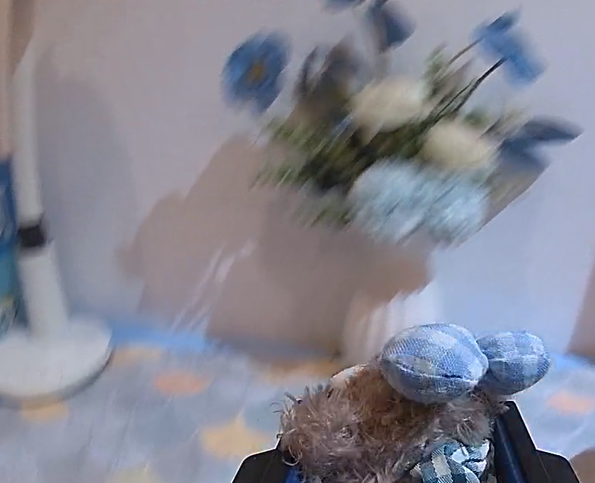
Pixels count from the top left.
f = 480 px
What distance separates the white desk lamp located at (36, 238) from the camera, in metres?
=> 0.456 m
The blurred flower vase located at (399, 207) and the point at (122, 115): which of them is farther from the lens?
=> the point at (122, 115)
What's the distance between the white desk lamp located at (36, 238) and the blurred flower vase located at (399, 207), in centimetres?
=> 37.4 cm
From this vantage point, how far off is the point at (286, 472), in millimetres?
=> 87 mm
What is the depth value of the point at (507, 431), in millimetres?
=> 88 mm
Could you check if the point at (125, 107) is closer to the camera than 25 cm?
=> no
